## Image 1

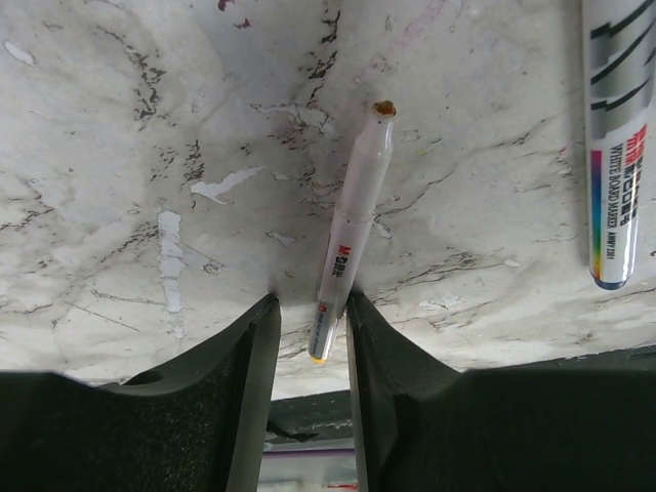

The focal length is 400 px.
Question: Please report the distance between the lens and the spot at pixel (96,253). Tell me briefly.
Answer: It's about 12 cm away.

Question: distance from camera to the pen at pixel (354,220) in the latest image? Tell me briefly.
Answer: Around 10 cm.

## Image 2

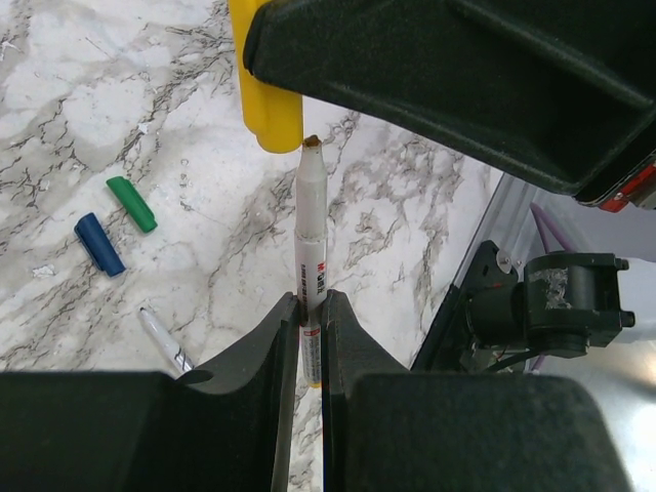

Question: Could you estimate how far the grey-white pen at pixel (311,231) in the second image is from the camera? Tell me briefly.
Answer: Approximately 11 cm.

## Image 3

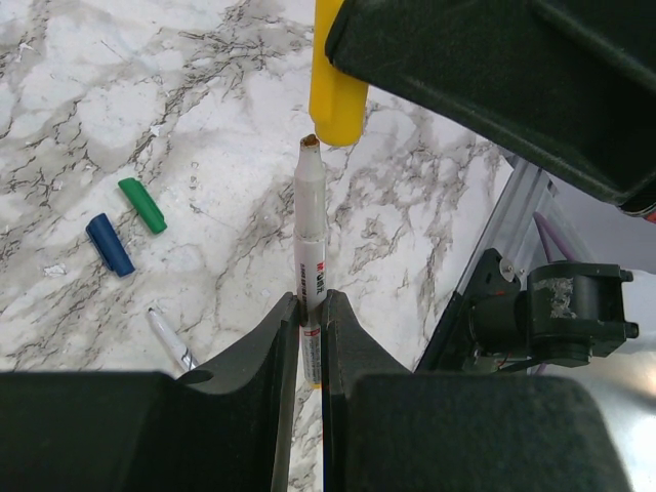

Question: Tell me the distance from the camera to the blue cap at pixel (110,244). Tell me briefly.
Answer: I'd say 26 cm.

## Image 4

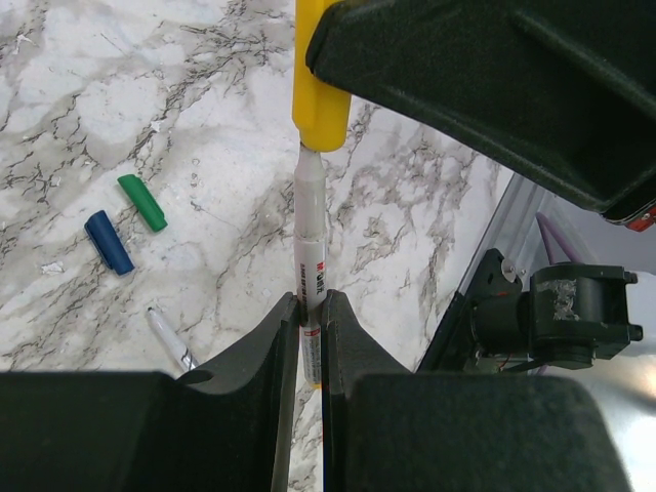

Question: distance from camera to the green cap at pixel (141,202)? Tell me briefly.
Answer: 27 cm, roughly.

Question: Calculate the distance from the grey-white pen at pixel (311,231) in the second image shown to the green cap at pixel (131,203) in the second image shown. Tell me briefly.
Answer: Approximately 20 cm.

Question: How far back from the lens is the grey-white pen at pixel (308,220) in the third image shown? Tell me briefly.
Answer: Roughly 11 cm.

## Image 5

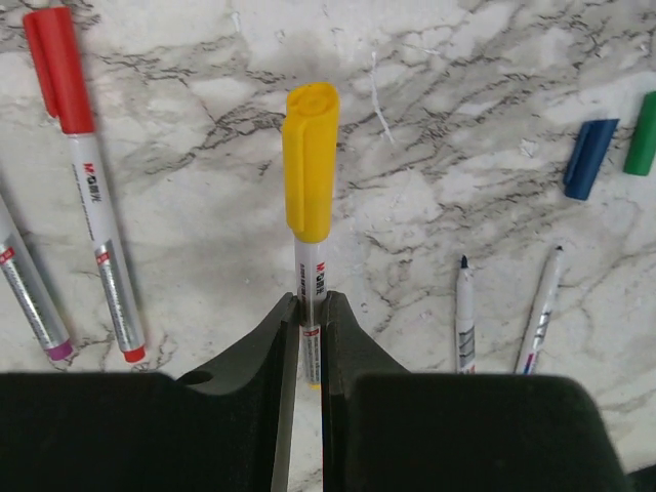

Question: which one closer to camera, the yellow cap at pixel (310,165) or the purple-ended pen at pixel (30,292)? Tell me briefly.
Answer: The yellow cap is closer.

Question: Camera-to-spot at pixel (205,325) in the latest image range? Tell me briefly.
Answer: Depth: 19 cm.

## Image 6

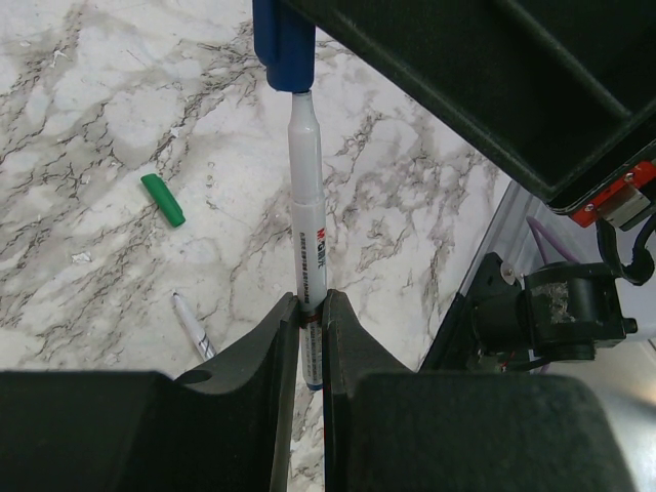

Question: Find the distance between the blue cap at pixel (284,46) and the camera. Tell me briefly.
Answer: About 8 cm.

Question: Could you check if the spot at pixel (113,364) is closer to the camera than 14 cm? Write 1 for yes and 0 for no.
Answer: 0

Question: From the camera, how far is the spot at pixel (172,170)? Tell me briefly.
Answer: 31 cm.

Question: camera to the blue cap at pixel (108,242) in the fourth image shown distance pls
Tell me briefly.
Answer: Close to 25 cm.

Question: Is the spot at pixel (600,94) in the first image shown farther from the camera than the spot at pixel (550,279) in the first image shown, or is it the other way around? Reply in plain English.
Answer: The spot at pixel (550,279) in the first image shown, by depth.

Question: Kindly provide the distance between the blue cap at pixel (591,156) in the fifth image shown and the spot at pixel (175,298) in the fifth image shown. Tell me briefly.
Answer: ~21 cm

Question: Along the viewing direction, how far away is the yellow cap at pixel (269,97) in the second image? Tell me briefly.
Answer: Estimated at 8 cm.

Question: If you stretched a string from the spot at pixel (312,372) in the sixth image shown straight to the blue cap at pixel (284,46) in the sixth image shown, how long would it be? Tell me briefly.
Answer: It comes to 11 cm.

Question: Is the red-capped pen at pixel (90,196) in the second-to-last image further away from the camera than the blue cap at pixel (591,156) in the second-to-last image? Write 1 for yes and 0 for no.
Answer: 0

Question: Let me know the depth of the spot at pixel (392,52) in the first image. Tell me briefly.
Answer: I'd estimate 7 cm.

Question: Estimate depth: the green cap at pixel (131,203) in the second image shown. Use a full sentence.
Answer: The camera is 27 cm from the green cap at pixel (131,203) in the second image shown.

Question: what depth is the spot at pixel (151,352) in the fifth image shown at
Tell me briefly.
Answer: Roughly 19 cm.

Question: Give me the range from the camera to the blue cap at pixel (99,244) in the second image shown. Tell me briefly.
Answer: About 25 cm from the camera.

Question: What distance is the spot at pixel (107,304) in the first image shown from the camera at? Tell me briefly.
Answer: Looks like 15 cm.

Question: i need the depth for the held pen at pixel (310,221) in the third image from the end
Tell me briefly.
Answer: The depth is 11 cm.

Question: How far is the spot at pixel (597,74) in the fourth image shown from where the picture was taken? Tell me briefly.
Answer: Depth: 8 cm.

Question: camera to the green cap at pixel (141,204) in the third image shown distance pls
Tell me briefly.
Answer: It's 27 cm away.

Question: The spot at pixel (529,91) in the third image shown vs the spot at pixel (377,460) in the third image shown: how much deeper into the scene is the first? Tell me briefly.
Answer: Depth difference is 5 cm.

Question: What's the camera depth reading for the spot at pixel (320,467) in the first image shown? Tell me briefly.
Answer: It's about 43 cm away.

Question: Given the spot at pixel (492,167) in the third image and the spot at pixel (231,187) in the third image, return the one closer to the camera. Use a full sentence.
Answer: The nearer one is the spot at pixel (231,187) in the third image.

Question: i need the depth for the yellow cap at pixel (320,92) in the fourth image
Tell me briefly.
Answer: Its depth is about 8 cm.

